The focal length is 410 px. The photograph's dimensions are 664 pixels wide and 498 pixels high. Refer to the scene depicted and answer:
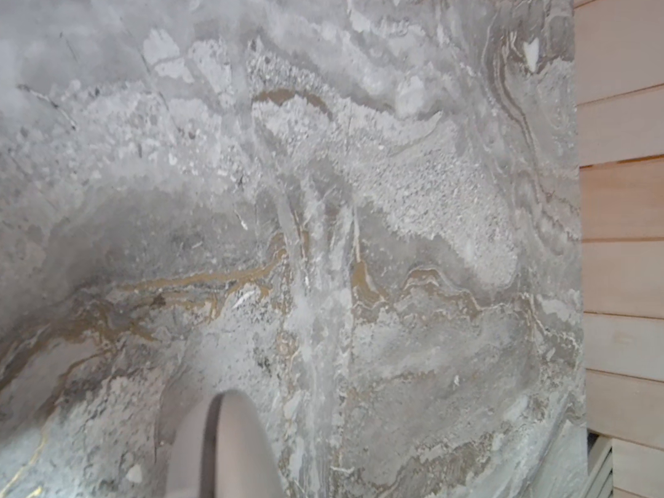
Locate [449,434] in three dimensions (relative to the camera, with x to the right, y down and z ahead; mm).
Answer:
(67, 106, 262)

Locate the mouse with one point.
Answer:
[219, 485]

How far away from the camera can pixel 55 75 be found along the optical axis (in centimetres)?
9.8

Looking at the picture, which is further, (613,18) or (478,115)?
(613,18)

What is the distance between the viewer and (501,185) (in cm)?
28.5

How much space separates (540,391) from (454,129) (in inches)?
8.88

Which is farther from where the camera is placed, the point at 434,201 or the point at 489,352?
the point at 489,352

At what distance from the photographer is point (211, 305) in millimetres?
135

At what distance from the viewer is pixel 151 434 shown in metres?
0.12

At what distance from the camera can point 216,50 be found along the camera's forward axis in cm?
13.4

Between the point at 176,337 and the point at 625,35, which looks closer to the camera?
the point at 176,337

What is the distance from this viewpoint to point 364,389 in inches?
7.85

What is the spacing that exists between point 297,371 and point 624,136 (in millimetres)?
380

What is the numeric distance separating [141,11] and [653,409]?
0.57 metres

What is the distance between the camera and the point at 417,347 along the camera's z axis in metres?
0.23

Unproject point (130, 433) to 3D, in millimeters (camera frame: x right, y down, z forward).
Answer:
(-63, 54, 113)

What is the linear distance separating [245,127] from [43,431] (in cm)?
10.9

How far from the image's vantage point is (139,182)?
0.12 metres
